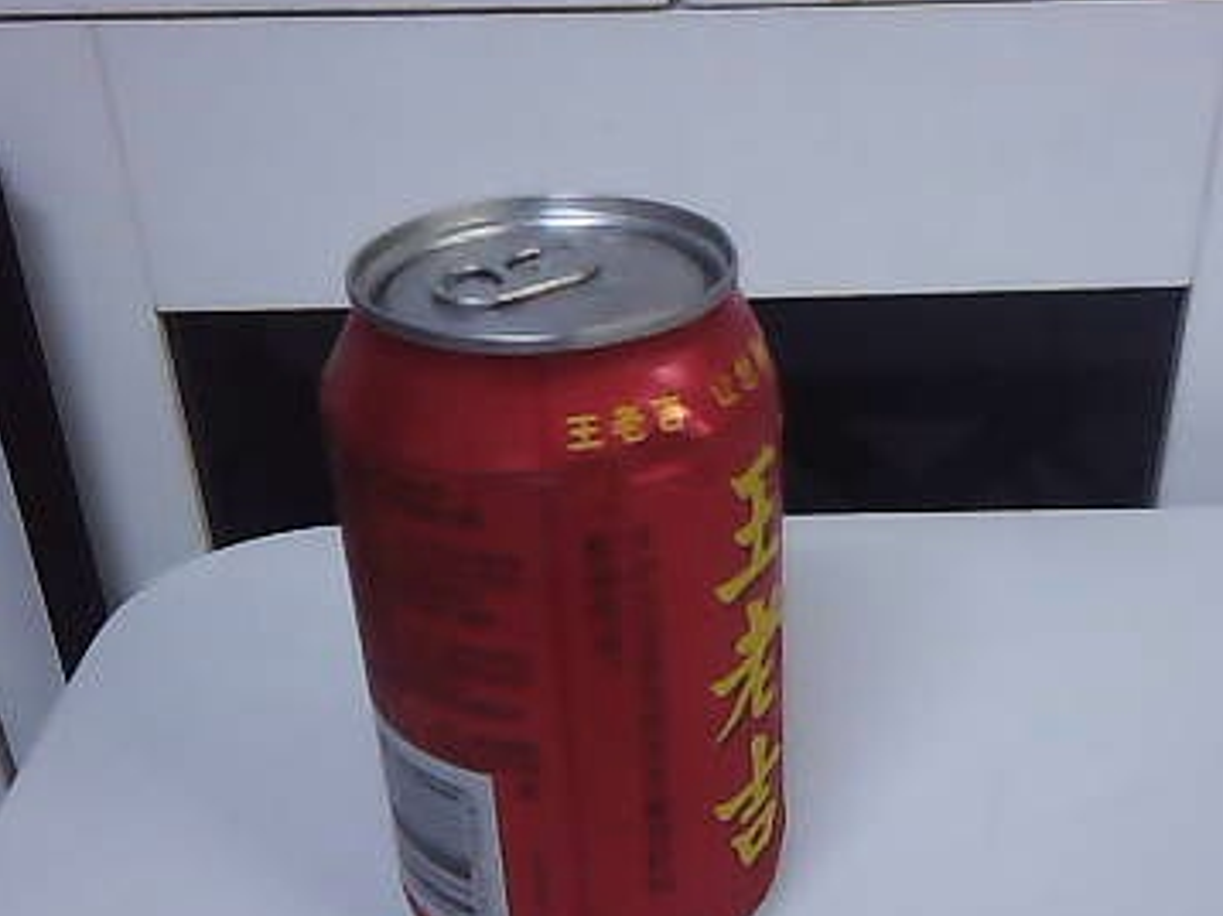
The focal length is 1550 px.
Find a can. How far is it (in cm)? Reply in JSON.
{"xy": [548, 377], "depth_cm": 19.2}
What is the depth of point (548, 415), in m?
0.192
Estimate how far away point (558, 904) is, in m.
0.231
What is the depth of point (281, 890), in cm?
26.5
